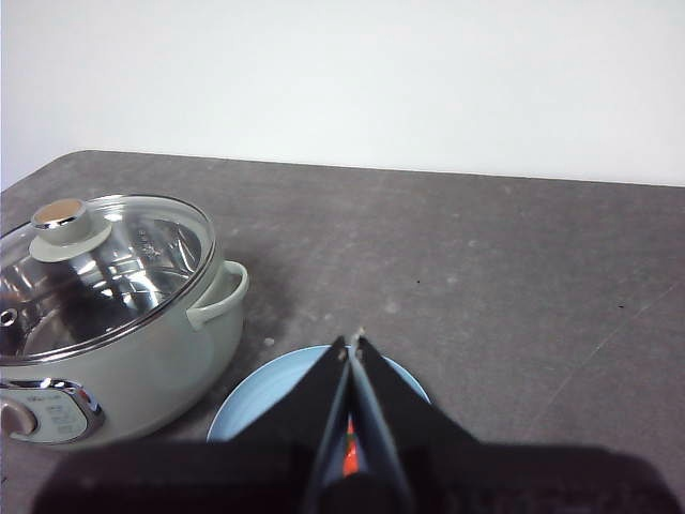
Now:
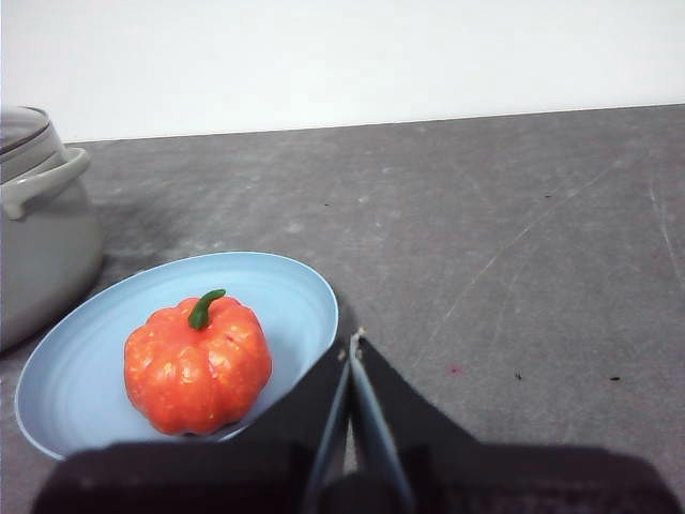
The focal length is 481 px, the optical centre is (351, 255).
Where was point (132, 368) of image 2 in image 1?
hidden
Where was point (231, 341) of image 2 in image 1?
hidden
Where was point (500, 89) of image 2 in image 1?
[589, 156]
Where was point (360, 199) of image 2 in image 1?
[449, 280]
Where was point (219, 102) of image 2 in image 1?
[319, 137]
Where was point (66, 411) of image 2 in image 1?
hidden
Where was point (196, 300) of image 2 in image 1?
hidden
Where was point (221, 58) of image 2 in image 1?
[325, 101]
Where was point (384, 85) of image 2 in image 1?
[476, 140]
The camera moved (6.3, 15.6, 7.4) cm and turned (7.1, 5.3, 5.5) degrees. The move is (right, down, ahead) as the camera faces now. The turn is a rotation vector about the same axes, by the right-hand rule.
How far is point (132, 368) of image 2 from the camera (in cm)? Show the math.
Match in image 1: hidden, so can't triangulate
Depth ≈ 25.3 cm
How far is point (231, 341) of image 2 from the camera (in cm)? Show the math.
Match in image 1: hidden, so can't triangulate
Depth ≈ 25.9 cm
